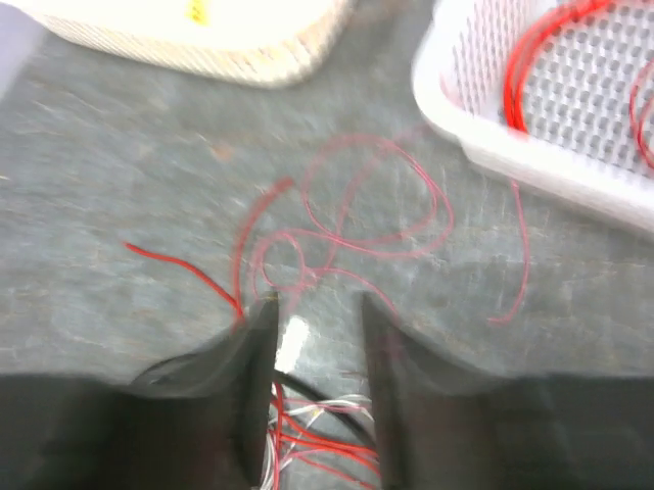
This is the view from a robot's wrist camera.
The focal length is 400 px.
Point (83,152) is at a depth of 15 in.
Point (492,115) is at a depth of 12 in.
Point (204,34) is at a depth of 11 in.
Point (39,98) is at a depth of 16 in.
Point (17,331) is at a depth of 13 in.
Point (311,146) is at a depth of 13 in.
